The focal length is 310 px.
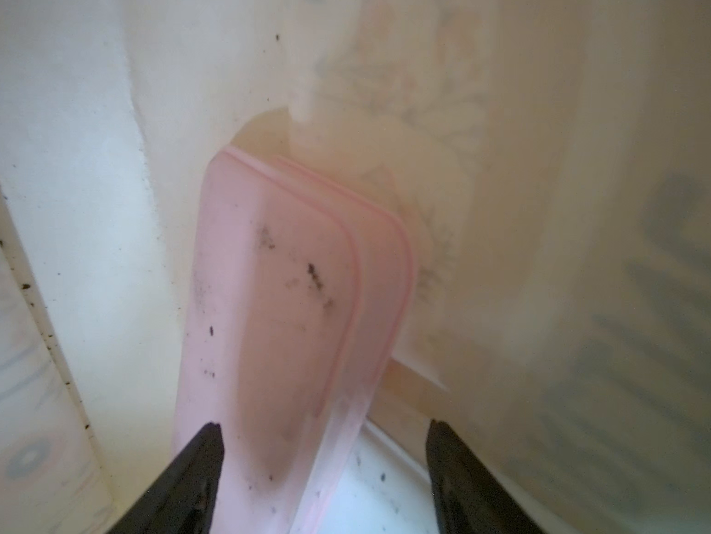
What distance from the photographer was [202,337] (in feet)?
0.40

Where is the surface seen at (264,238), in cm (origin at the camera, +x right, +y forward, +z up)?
(-2.9, 9.4, 0.8)

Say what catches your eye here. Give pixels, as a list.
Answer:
- pink pencil case [282,301]

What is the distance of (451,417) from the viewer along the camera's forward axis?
10.1cm

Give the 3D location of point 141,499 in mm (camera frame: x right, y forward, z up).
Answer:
(-45, 61, -46)

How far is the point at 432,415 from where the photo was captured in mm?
104

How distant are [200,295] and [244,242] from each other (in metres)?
0.04

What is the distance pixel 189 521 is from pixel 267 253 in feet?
0.22

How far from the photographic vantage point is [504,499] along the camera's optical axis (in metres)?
0.07

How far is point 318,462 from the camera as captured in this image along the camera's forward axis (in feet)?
0.34

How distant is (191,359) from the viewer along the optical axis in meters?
0.13

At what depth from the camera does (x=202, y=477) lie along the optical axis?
0.08 meters

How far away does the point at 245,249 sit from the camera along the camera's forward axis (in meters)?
0.10

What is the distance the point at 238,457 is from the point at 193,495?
1.96 inches
